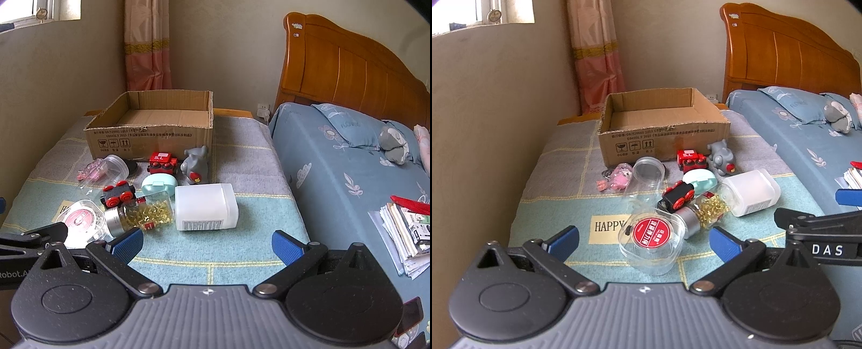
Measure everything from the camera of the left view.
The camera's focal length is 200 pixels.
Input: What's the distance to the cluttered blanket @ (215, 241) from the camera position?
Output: 26.8 cm
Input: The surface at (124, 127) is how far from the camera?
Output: 32.8 cm
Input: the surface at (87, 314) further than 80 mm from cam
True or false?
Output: false
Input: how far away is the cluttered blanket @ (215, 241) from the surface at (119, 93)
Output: 97.2 cm
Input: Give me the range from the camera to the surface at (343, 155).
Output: 68.5 cm
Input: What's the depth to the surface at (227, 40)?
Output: 100.6 cm
